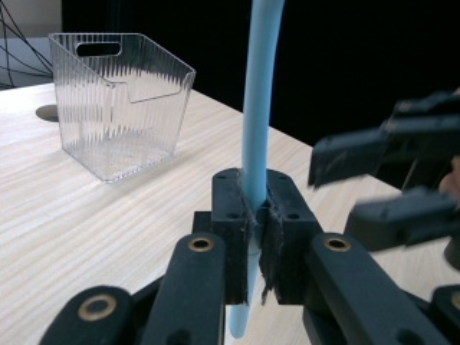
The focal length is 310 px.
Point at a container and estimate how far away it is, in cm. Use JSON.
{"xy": [131, 117], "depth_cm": 28.1}
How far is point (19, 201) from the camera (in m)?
0.261
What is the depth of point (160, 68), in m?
0.343
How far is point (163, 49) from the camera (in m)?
0.337
